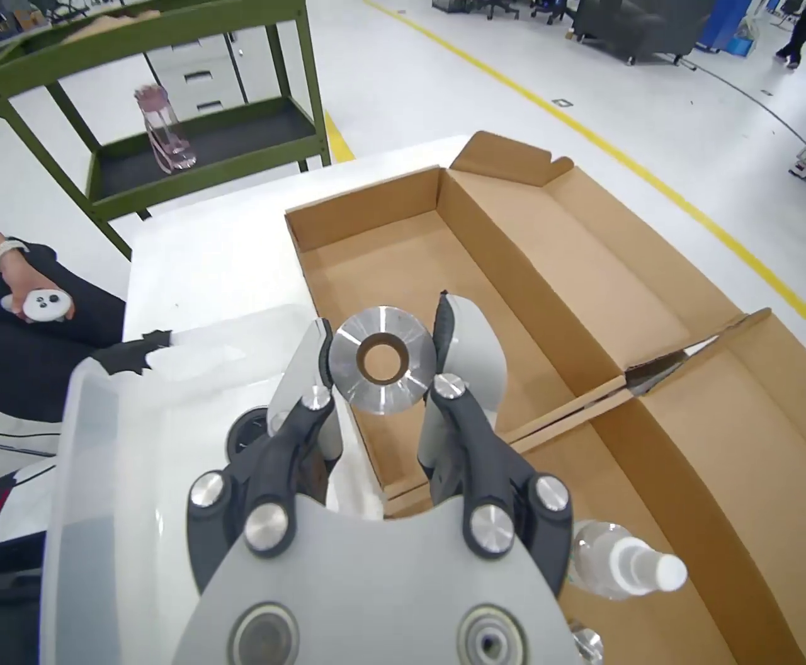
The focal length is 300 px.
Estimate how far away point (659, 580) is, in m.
0.112
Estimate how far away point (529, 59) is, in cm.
235.1
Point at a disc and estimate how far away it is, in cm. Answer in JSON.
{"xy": [379, 400], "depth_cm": 10.8}
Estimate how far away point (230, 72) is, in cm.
149.2
